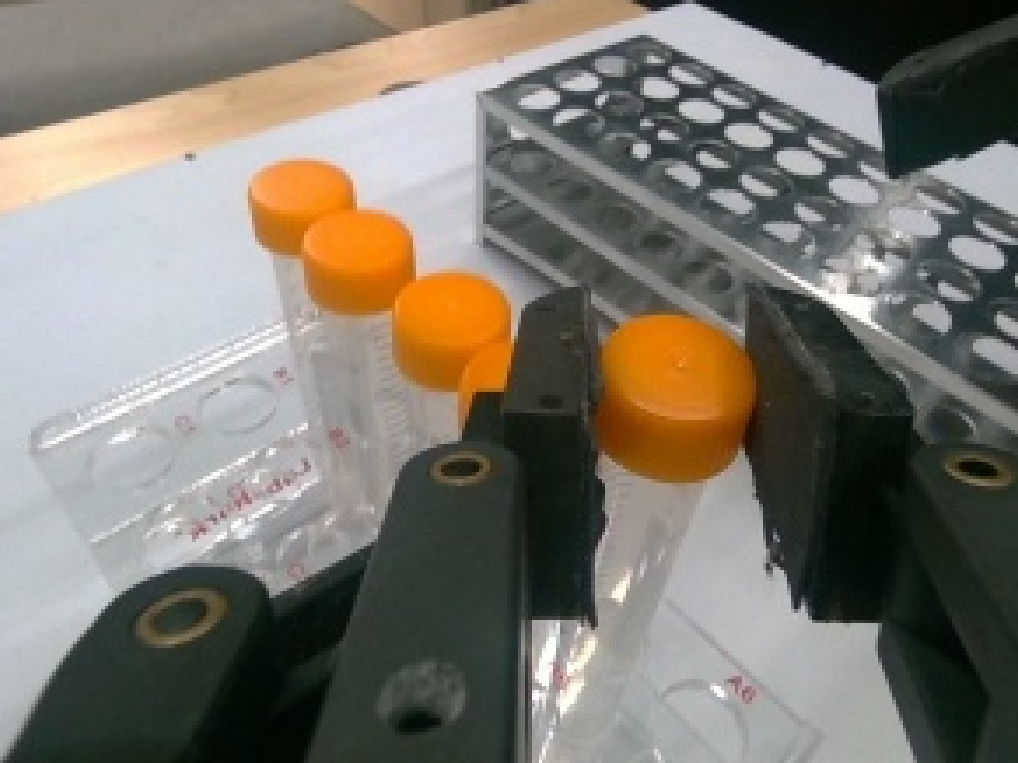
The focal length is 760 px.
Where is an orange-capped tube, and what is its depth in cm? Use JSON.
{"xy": [358, 243], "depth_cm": 14.3}
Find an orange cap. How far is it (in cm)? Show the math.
Position in the image: (299, 190)
Opposite edges: (256, 233), (333, 166)
Size in pixels = sqrt((333 - 256)**2 + (233 - 166)**2) = 102 px
Actual size ~ 2.1 cm
Distance = focal length * actual size / size in pixels = 760 * 2.1 / 102 = 15.6 cm
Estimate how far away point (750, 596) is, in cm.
23.3
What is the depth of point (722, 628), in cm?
22.5
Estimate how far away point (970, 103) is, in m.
0.158
